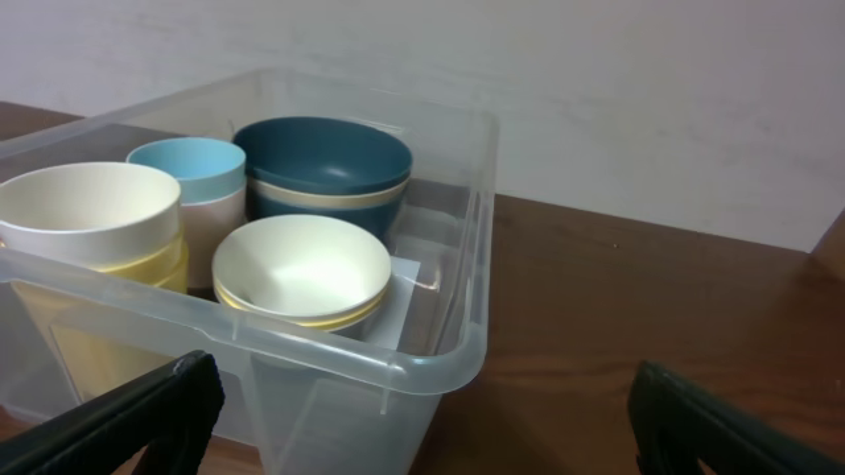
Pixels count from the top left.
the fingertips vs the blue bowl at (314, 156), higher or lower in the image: lower
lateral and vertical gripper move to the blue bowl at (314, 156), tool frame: left by 116 millimeters, down by 44 millimeters
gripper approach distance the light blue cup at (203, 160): 251 millimeters
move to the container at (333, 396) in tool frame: left by 37 millimeters, down by 68 millimeters, forward by 66 millimeters
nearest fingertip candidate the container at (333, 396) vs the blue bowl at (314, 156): the container
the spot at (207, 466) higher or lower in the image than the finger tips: lower
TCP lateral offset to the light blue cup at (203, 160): left by 168 millimeters
